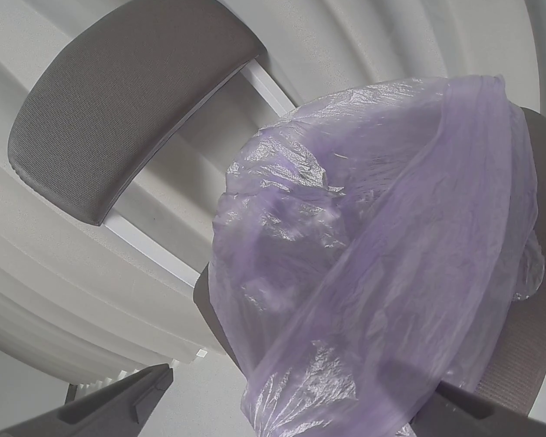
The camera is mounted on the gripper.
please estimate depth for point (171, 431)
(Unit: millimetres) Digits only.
617
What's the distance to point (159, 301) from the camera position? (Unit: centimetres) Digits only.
54.5
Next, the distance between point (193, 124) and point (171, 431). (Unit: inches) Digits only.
42.7
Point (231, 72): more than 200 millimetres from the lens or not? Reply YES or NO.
YES
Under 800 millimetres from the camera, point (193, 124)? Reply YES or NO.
YES
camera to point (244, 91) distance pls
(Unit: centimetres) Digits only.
39.2
